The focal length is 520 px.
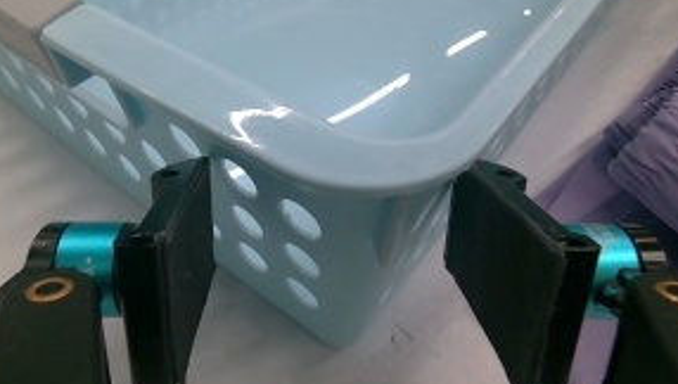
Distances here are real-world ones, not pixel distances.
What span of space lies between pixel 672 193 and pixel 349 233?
10.0 cm

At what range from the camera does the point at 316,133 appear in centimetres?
7.2

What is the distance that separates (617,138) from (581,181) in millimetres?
18

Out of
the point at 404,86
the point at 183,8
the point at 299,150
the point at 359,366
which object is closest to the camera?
the point at 299,150

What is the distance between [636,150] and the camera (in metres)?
0.14

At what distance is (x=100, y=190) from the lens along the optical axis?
0.524 feet

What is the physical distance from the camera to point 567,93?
209mm

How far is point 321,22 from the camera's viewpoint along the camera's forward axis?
0.22m

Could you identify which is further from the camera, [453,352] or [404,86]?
[404,86]

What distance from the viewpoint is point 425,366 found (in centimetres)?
13.6

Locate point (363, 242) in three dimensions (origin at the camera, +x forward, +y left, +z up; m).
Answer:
(0.083, -0.004, -0.008)

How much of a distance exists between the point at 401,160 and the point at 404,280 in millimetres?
82

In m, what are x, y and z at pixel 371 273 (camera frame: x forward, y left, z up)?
(0.092, -0.005, -0.015)

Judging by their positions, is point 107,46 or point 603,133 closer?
point 107,46

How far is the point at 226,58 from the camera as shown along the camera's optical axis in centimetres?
20.3

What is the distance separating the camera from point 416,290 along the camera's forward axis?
0.488 feet

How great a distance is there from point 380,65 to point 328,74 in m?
0.02
